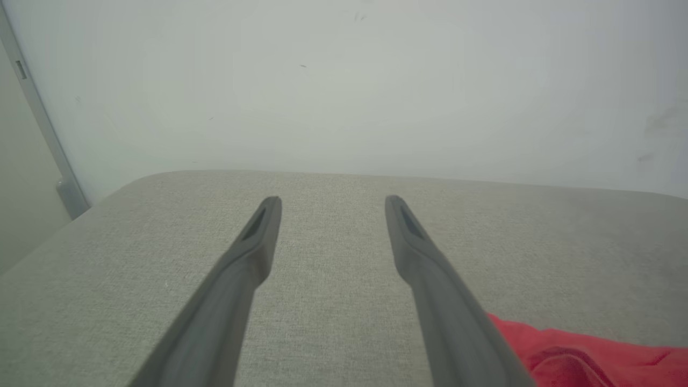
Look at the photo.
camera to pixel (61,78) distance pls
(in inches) 22 in
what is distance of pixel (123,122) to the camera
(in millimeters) 598 mm
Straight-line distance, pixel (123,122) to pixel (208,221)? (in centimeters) 48 cm
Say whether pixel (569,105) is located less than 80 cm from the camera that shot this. yes
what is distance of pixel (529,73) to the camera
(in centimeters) 53 cm
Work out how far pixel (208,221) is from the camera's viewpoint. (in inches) 13 in
